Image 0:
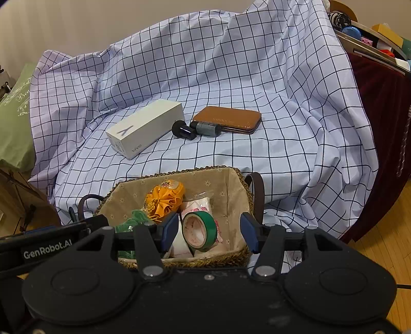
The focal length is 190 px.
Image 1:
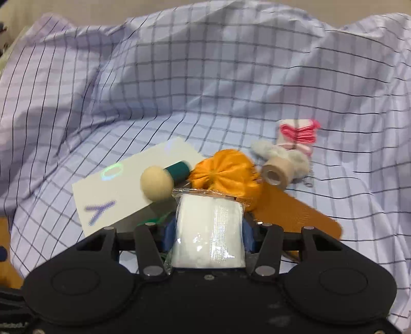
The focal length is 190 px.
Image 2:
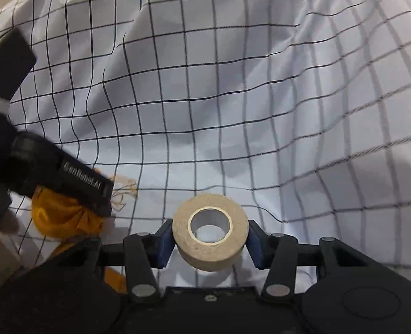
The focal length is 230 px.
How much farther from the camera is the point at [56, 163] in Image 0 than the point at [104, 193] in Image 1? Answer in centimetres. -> 21.1 centimetres
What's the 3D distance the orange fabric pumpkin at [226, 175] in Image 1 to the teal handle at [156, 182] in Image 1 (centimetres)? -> Around 7.6 centimetres
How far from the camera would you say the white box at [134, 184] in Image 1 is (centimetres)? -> Around 21.5 centimetres
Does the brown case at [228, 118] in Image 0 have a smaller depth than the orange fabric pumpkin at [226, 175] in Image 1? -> Nope
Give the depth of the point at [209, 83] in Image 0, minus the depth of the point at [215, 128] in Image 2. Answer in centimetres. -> 33.3 centimetres
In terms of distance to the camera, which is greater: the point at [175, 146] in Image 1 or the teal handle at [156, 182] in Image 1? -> The point at [175, 146] in Image 1
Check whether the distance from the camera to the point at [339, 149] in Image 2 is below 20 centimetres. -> Yep
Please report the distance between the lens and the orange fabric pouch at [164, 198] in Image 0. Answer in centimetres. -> Around 25.9 centimetres
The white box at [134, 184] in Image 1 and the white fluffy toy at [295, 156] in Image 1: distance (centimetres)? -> Around 22.9 centimetres
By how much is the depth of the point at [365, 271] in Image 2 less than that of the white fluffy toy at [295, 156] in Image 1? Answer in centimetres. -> 21.6 centimetres
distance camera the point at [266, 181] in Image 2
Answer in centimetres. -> Around 23.9 centimetres
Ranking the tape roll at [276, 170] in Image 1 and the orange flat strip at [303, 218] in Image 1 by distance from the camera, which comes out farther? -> The tape roll
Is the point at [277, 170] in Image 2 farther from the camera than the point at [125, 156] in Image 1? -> Nope
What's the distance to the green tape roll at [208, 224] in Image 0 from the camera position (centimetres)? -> Around 23.8 centimetres
